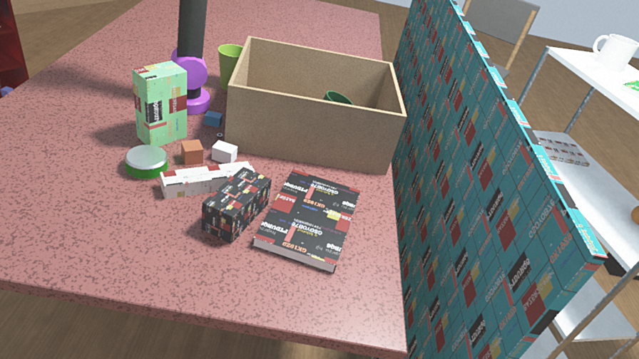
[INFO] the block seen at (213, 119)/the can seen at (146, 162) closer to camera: can
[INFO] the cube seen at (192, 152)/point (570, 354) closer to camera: cube seen at (192, 152)
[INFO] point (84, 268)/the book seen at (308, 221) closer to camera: point (84, 268)
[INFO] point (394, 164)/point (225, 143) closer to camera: point (225, 143)
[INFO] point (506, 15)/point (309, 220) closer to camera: point (309, 220)
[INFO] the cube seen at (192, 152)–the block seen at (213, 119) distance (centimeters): 17.3
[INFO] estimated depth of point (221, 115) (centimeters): 111.2
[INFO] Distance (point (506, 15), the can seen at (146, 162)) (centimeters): 243.4
